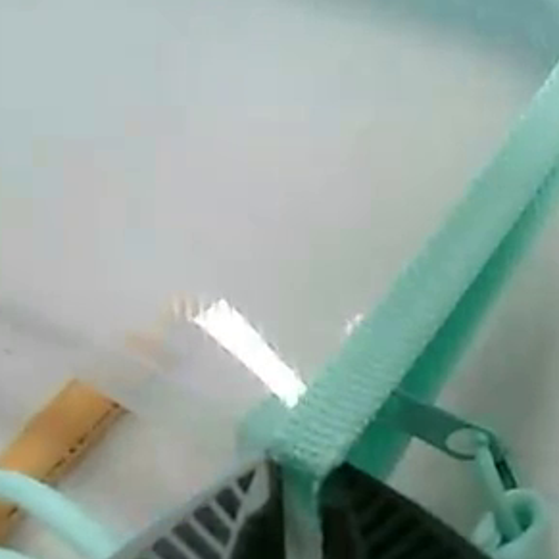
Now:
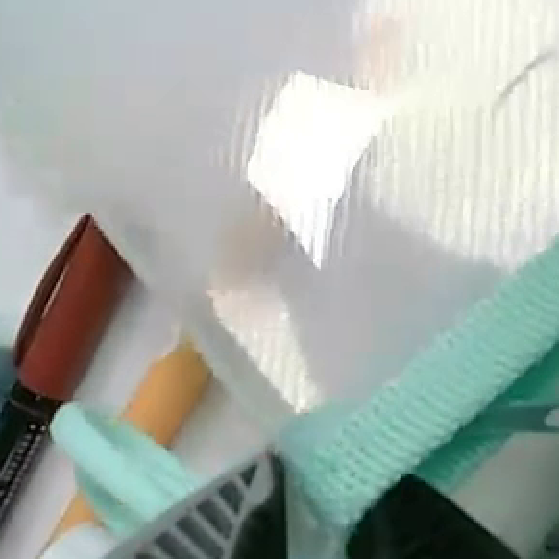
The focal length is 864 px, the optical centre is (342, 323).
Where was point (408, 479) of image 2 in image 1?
on the gripper
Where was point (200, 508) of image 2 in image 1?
on the gripper
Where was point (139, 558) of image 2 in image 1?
on the gripper
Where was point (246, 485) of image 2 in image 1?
on the gripper
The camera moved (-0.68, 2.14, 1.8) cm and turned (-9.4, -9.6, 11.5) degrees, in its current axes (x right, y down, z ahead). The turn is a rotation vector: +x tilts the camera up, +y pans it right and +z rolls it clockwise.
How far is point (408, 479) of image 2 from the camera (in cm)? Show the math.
Match in image 1: it moves with the camera, so can't triangulate
Depth by eye ≈ 12.8 cm
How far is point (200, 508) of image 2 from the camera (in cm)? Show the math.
Match in image 1: it moves with the camera, so can't triangulate
Depth by eye ≈ 11.7 cm
